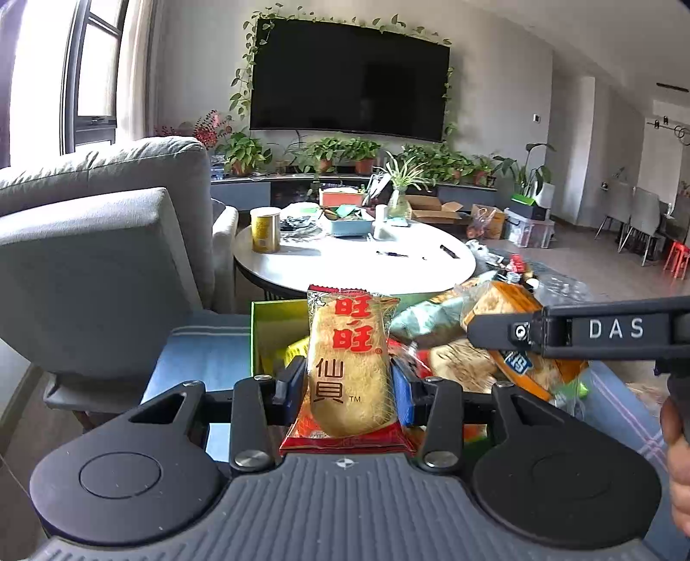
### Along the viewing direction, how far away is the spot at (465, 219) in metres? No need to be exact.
2.5

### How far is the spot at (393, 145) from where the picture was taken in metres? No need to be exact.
2.5

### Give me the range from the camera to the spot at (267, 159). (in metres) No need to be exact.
2.2

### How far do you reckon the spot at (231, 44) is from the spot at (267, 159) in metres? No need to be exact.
1.0

